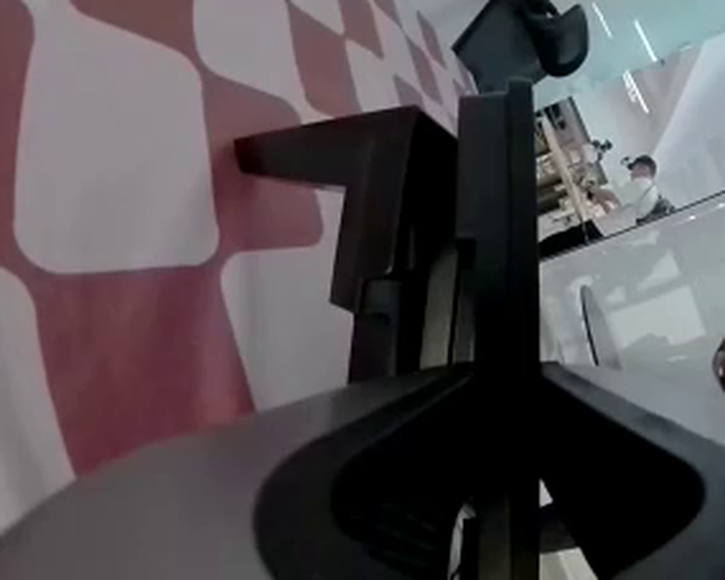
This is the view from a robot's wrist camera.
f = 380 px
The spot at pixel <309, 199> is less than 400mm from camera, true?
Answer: Yes
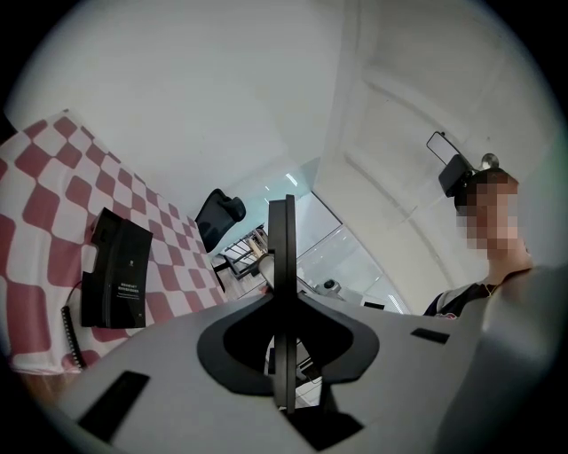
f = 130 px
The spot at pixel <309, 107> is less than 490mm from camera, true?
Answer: No
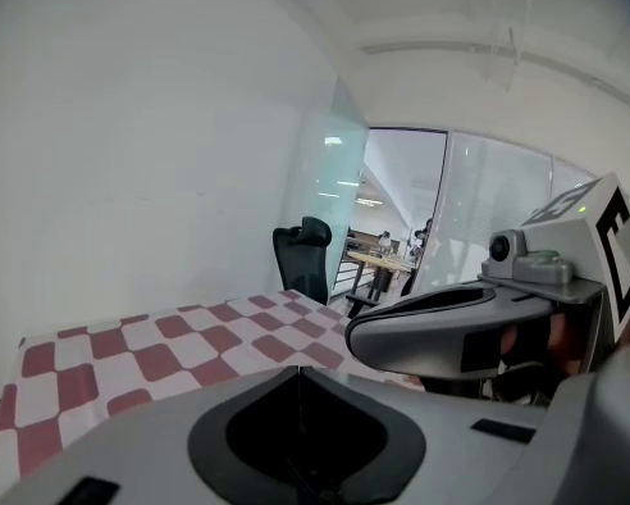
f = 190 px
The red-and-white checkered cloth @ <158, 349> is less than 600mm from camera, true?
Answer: Yes
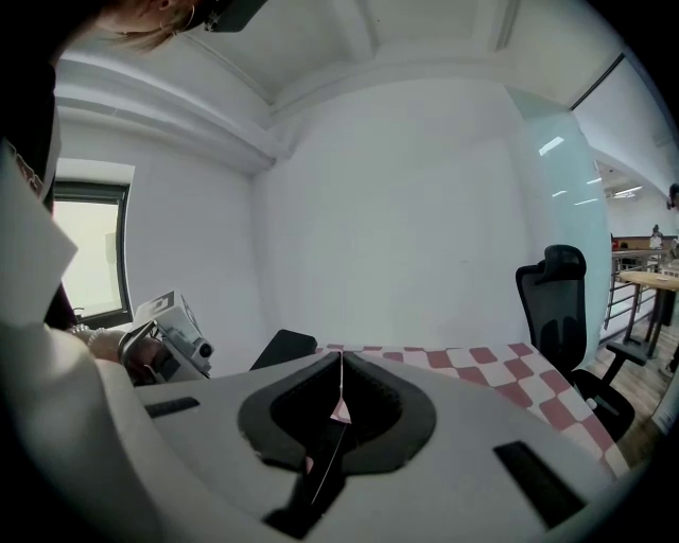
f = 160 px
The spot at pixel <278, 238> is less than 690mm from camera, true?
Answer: No
